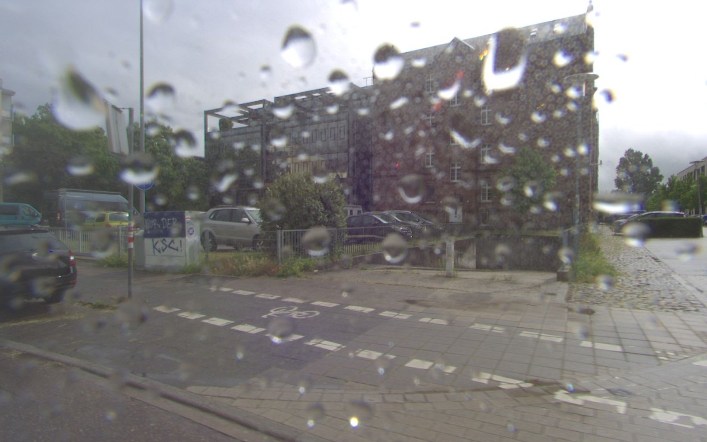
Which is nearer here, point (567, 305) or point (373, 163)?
point (567, 305)

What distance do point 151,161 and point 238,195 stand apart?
1237 centimetres

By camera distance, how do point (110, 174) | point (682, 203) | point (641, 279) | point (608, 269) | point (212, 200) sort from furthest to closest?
point (682, 203) > point (212, 200) > point (110, 174) > point (608, 269) > point (641, 279)

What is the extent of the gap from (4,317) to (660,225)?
34.1m

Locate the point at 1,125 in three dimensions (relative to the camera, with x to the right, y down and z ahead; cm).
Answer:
(-3753, -983, 4501)

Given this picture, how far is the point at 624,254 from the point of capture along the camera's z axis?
57.3ft

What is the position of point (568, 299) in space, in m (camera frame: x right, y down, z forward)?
(4.00, 1.39, 7.92)

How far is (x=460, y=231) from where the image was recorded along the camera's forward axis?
24.7 metres

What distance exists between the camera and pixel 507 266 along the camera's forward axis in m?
33.2

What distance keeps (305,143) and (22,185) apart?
3116cm

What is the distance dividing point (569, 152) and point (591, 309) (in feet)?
122

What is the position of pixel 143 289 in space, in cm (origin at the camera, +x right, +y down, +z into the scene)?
(-442, 139, 888)

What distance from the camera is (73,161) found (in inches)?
1920

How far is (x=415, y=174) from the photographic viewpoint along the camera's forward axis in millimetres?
47418

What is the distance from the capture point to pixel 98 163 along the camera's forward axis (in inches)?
2037

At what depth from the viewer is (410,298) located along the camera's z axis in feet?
26.5

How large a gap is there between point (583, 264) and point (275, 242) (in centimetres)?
854

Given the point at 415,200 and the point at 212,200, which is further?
the point at 212,200

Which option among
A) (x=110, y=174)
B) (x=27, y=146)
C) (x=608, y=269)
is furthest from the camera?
(x=110, y=174)

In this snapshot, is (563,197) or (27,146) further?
(27,146)

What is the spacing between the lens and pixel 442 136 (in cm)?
4541

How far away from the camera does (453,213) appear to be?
45.1 m

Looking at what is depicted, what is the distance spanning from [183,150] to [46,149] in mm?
18455
